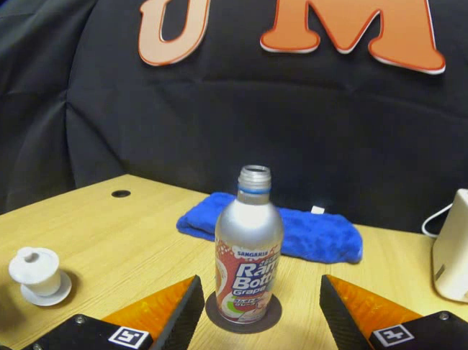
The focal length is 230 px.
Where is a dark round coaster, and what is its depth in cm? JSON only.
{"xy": [258, 326], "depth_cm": 21.5}
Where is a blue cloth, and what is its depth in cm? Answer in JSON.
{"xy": [322, 238], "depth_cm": 37.7}
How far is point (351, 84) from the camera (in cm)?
34.5
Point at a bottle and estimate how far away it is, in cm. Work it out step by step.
Pixel: (248, 228)
Edge pixels: (215, 244), (281, 244)
Apparent size = 281 − 215 = 66 px
True size ≈ 5.2 cm
Distance from the camera = focal length × true size / apparent size = 230 × 5.2 / 66 = 18.1 cm
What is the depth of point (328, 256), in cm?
34.9
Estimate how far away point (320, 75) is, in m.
0.36
